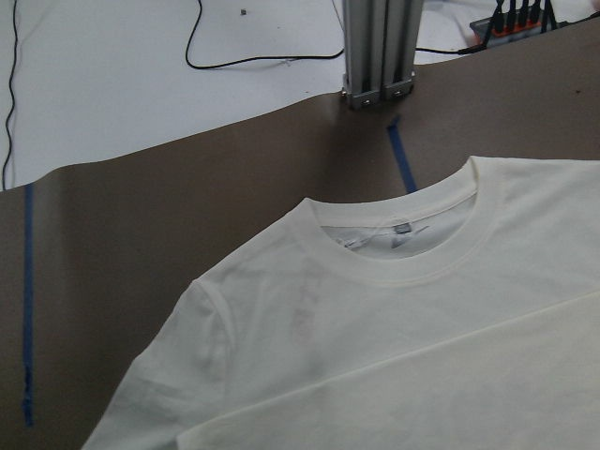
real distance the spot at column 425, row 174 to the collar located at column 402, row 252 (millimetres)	83
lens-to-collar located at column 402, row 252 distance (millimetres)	399
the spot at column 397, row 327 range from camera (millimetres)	378
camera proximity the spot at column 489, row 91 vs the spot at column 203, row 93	spot at column 489, row 91
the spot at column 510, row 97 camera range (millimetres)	438
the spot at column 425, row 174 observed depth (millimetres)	424
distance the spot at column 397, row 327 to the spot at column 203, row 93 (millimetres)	439
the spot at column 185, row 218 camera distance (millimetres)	444
